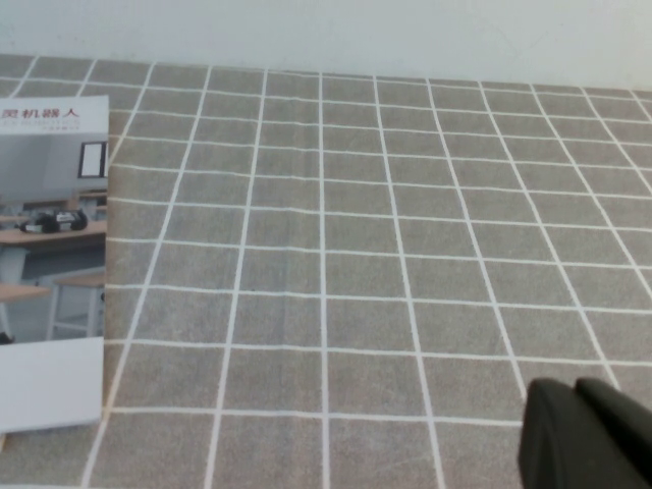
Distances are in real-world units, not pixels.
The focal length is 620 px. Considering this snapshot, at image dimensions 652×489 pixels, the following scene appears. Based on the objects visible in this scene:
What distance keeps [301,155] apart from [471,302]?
17.8 centimetres

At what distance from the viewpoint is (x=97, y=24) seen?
53.2 centimetres

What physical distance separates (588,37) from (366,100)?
21.3 centimetres

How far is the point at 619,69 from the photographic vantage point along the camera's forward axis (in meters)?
0.59

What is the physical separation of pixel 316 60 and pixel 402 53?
79mm

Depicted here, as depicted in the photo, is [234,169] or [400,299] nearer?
[400,299]

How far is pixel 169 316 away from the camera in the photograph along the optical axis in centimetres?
32.6

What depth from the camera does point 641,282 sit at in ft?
1.27

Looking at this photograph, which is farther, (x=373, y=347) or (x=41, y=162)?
(x=41, y=162)

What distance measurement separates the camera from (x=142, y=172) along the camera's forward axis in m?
0.42

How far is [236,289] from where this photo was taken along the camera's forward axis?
34.7 cm

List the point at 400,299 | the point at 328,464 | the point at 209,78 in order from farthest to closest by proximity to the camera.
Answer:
the point at 209,78 → the point at 400,299 → the point at 328,464

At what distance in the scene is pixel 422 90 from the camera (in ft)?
1.85

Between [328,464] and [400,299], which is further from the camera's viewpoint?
[400,299]

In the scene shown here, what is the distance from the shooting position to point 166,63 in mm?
553

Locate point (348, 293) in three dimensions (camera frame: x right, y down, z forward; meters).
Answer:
(0.014, 0.021, 0.354)

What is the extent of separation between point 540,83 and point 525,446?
54.4 centimetres

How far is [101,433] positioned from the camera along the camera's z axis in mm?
270

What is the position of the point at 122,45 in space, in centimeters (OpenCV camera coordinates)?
(-17.6, -18.6, 54.5)

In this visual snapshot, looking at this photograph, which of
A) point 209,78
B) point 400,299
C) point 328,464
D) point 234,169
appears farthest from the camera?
point 209,78

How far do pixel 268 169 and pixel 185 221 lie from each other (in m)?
0.08

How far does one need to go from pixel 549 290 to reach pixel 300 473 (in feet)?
0.64

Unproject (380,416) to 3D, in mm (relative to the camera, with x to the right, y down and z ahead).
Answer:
(27, 75, 293)
